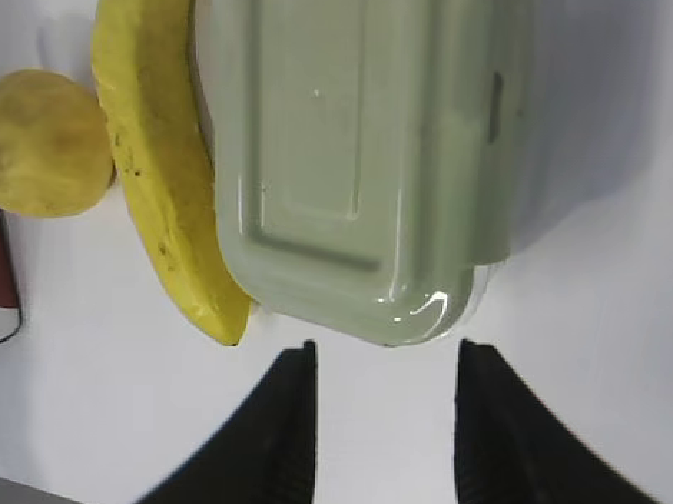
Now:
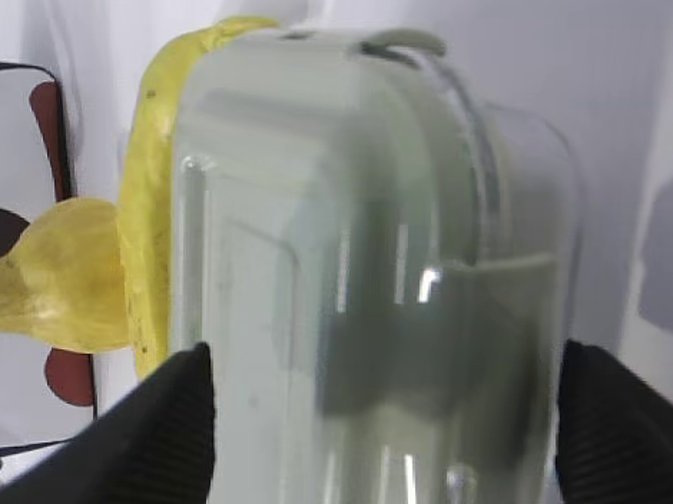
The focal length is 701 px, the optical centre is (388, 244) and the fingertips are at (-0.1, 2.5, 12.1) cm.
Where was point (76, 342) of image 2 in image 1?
[41, 203]
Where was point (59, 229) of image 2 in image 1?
[18, 92]
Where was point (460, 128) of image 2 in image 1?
out of view
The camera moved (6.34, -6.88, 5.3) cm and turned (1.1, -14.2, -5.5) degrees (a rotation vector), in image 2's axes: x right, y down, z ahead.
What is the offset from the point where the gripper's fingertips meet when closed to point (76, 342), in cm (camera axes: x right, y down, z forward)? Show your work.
Match in image 1: (41, 203)
Lens distortion: small
Corrected for the turn = (41, 203) rotated by (-1.1, 14.2, 5.5) degrees = (242, 197)
Parallax in x = 242 − 76 = 166 px
Pixels from centre = 242 − 388 = -146 px
Depth = (focal length × move right − pixels from centre × move ahead) ÷ parallax = (701 × 6.34 − (-146) × 5.3) ÷ 166 = (4444.34 − (-773.8)) ÷ 166 = 5218.14 ÷ 166 = 31.4 cm
Right of the camera = (x − centre x) × depth ÷ focal length = (76 − 388) × 31.4 ÷ 701 = -14.0 cm
Down from the camera = (y − centre y) × depth ÷ focal length = (342 − 244) × 31.4 ÷ 701 = 4.4 cm
From the fingertips = (right, down, depth) − fingertips = (-14.0, 4.4, 31.4) − (-0.1, 2.5, 12.1) = (-13.9, 1.9, 19.3) cm
Between the fingers? no
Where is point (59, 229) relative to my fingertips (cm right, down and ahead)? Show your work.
Match in image 1: (18, 92)
Lens distortion: small
Corrected for the turn = (18, 92) rotated by (-1.1, 14.2, 5.5) degrees = (232, 95)
Parallax in x = 232 − 59 = 173 px
Pixels from centre = 232 − 388 = -156 px
Depth = (focal length × move right − pixels from centre × move ahead) ÷ parallax = (701 × 6.34 − (-156) × 5.3) ÷ 173 = (4444.34 − (-826.8)) ÷ 173 = 5271.14 ÷ 173 = 30.5 cm
Right of the camera = (x − centre x) × depth ÷ focal length = (59 − 388) × 30.5 ÷ 701 = -14.3 cm
Down from the camera = (y − centre y) × depth ÷ focal length = (229 − 244) × 30.5 ÷ 701 = -0.7 cm
From the fingertips = (right, down, depth) − fingertips = (-14.3, -0.7, 30.5) − (-0.1, 2.5, 12.1) = (-14.2, -3.2, 18.4) cm
Between the fingers? no
